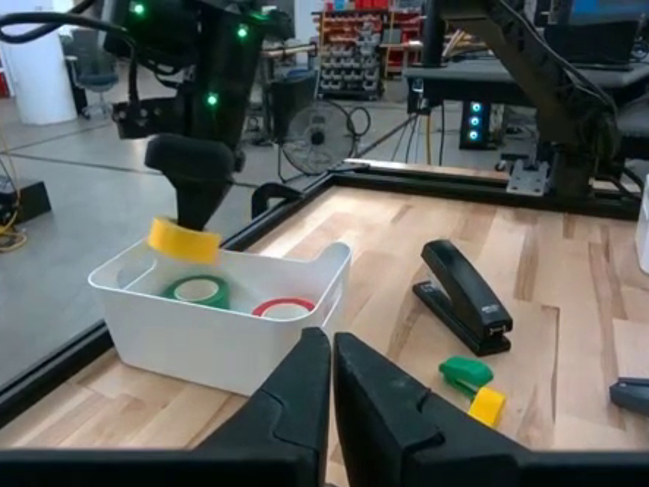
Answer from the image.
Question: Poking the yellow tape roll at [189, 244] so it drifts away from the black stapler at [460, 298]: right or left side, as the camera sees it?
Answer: right

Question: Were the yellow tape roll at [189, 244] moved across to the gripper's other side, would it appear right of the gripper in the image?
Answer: yes

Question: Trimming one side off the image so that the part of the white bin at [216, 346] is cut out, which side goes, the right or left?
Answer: left

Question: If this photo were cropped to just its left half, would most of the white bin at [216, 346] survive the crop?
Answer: yes

